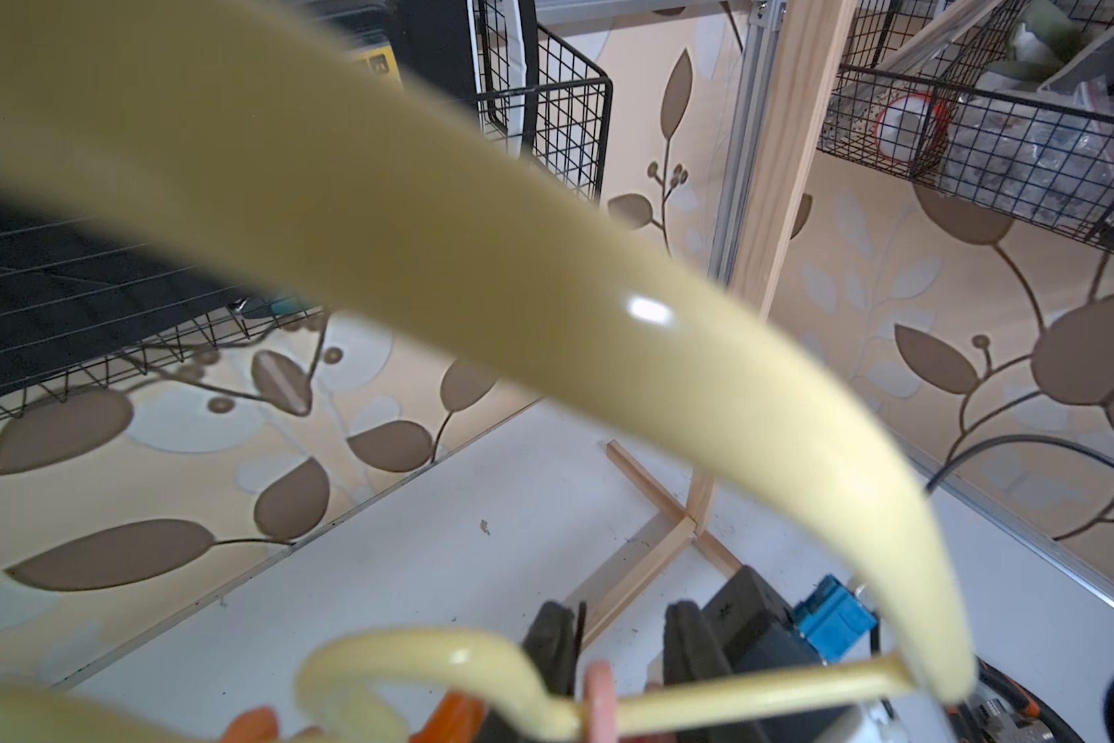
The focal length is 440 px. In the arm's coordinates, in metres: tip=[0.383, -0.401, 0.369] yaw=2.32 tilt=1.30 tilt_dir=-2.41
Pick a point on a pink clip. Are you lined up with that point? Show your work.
Pink clip: at (599, 693)
Spot straight below the gripper: (621, 623)
Offset right in the image ≈ -0.004 m
Offset up in the image ≈ -0.018 m
Image right, in the arm's axes = (cos(yaw), sin(yaw)) = (cos(2.32), sin(2.32)) = (-0.681, 0.732)
Image up, in the arm's axes = (-sin(yaw), cos(yaw)) = (-0.732, -0.681)
Move = offset right × image right + offset up × image up = -0.004 × (-0.681, 0.732) + (-0.018) × (-0.732, -0.681) = (0.016, 0.009) m
Goal = tip + move = (0.383, -0.401) + (0.016, 0.009) = (0.399, -0.392) m
Length of the move = √(0.016² + 0.009²) = 0.018 m
Lined up (within 0.02 m)? 0.018 < 0.02, so yes
